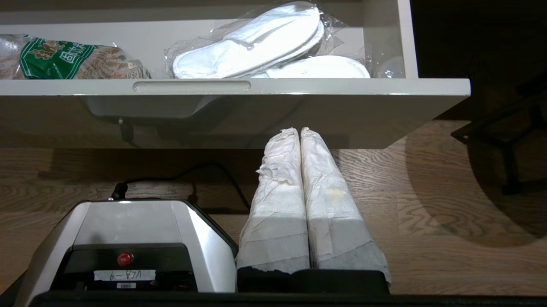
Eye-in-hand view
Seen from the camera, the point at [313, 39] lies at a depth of 0.463 m.
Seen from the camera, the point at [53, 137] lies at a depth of 0.431 m.
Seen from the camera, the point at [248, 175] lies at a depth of 0.848 m.
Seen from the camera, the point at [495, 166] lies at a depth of 0.830 m.
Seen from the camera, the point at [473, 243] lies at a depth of 0.788 m.
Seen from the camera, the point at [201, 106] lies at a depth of 0.302 m.
